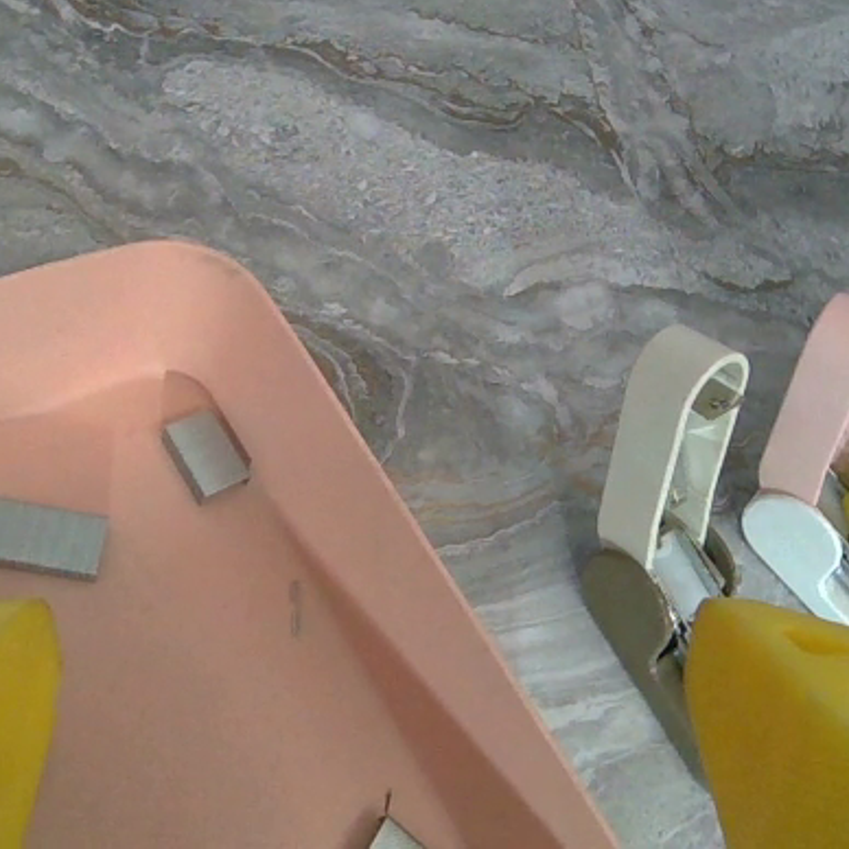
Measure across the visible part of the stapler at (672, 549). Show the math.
Real size ≈ 3.4 cm
Edges: (600, 537), (734, 560)
Size in pixels = √((734 − 600)² + (560 − 537)²) = 136 px
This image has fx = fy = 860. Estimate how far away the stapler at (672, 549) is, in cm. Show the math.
Distance from the camera = focal length × real size / size in pixels = 860 × 3.4 / 136 = 21.5 cm
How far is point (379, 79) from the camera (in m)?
0.30
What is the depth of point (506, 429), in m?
0.24
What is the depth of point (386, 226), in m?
0.26
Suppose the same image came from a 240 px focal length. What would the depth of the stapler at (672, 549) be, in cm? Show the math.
Distance from the camera = focal length × real size / size in pixels = 240 × 3.4 / 136 = 6.0 cm
